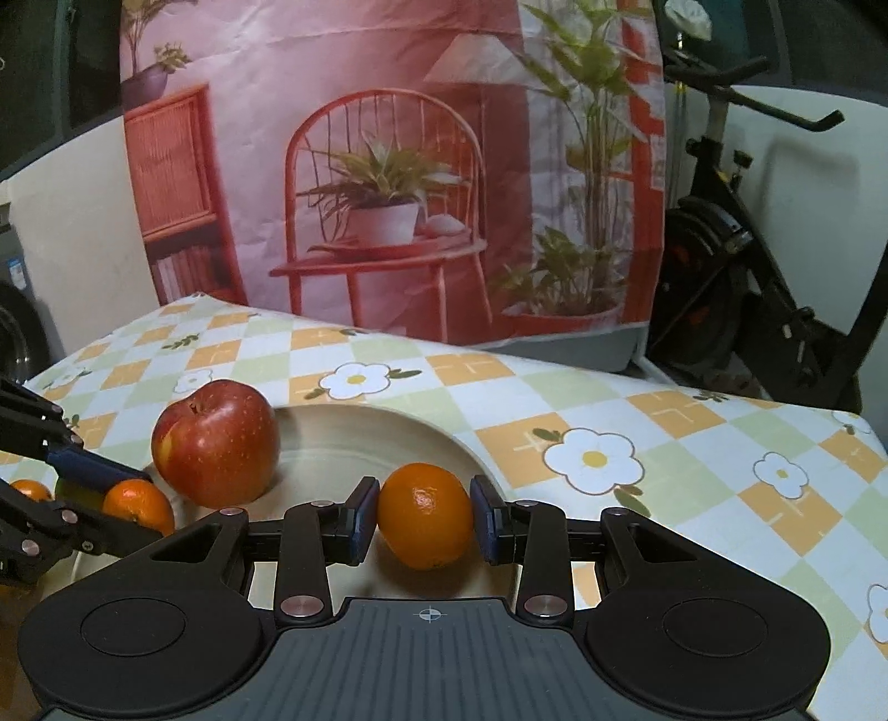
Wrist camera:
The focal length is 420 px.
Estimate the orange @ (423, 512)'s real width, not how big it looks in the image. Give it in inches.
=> 1.2 in.
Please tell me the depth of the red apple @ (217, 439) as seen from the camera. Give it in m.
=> 0.161 m.
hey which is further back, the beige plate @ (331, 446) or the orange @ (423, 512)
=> The beige plate.
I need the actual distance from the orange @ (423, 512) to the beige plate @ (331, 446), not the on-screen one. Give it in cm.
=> 10.5 cm.
